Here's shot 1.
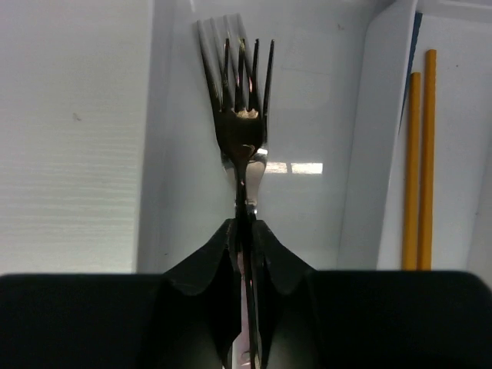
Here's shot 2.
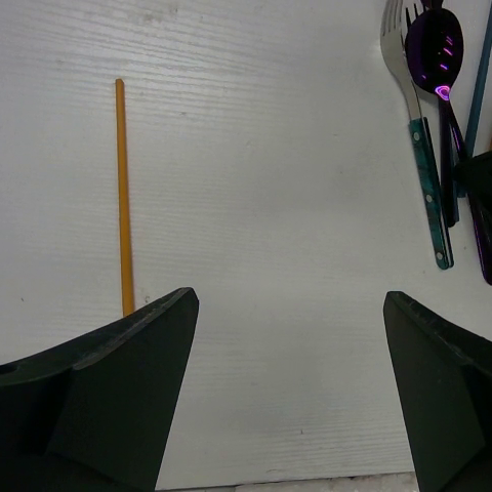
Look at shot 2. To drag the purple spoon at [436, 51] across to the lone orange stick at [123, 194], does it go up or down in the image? down
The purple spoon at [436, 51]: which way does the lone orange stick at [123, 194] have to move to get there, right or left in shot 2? right
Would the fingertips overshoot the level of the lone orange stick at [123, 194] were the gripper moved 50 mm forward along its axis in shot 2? no
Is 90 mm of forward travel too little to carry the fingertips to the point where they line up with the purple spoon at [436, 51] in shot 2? yes
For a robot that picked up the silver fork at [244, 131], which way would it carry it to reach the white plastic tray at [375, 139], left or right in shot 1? right
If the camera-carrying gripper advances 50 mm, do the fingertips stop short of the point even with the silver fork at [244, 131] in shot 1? no
